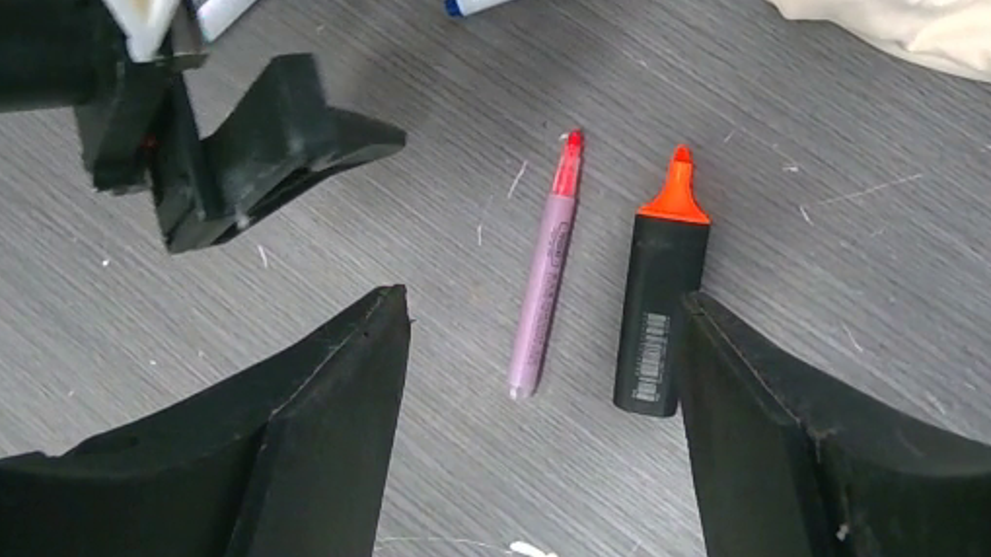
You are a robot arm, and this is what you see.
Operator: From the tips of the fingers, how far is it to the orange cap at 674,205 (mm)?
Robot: 137
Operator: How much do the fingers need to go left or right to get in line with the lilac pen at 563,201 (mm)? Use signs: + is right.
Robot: 7
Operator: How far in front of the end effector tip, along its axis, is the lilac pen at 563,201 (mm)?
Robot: 108
